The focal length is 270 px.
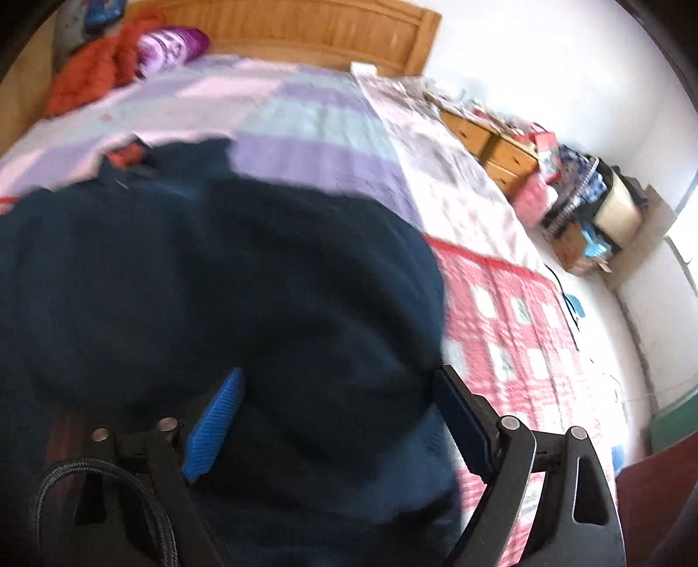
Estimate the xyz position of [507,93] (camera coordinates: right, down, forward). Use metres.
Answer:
(1.157, -1.414, 1.217)

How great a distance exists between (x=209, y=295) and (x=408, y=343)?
105 millimetres

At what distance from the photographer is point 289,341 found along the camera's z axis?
12.2 centimetres

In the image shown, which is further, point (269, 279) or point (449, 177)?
point (449, 177)

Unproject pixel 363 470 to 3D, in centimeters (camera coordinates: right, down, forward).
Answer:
(0.9, 7.5, 9.7)

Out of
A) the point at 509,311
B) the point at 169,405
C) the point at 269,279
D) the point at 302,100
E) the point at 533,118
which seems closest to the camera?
the point at 169,405

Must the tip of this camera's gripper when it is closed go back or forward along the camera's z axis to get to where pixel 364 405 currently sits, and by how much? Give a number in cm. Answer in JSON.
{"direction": "back", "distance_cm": 2.2}

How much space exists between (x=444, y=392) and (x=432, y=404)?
0.02m

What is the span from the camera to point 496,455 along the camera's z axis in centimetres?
5.8

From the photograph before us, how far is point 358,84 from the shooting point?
3.012 feet

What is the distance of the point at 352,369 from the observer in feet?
0.37

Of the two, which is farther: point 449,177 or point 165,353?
point 449,177

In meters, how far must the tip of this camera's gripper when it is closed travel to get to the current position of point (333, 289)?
0.04

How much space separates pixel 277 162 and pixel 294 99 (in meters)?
0.40

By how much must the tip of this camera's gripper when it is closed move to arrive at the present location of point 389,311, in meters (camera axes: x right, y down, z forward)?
(0.022, -0.028, 0.001)

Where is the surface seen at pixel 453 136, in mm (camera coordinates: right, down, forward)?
(376, -539, 742)

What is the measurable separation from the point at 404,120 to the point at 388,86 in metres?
0.62

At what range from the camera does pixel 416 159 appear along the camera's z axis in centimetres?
47.9

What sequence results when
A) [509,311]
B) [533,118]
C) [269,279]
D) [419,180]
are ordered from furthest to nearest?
[533,118] → [419,180] → [509,311] → [269,279]

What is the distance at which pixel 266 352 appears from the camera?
120 millimetres

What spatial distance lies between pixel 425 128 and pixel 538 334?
0.71 metres

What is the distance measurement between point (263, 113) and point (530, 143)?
177.9 centimetres

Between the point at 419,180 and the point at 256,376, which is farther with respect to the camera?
the point at 419,180

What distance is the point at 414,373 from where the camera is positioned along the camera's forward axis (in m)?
0.12

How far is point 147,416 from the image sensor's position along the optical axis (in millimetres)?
94

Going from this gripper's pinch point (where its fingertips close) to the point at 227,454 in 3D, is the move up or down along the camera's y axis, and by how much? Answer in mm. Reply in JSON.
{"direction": "down", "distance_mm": 30}

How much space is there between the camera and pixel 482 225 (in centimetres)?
38.2
